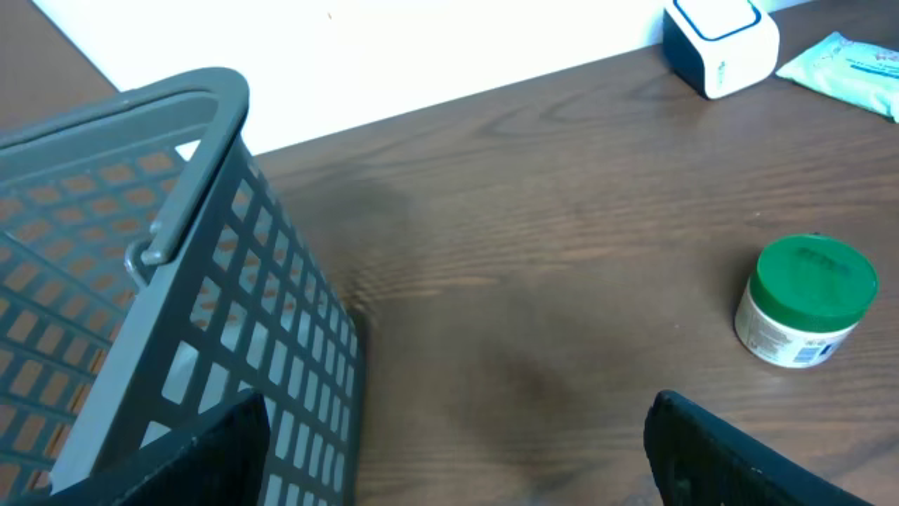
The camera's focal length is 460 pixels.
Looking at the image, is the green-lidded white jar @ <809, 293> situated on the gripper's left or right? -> Right
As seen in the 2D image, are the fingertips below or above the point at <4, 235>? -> Below
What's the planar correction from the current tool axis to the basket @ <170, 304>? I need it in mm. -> Left 113 millimeters, down 27 millimeters
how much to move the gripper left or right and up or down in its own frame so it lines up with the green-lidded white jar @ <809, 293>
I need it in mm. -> Right 233 millimeters, down 80 millimeters
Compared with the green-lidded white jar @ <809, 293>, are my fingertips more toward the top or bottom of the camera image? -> Bottom
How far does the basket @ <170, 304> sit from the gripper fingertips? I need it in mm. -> Approximately 143 millimeters
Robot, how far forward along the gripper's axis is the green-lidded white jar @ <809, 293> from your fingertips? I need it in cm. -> Approximately 18.2 centimeters
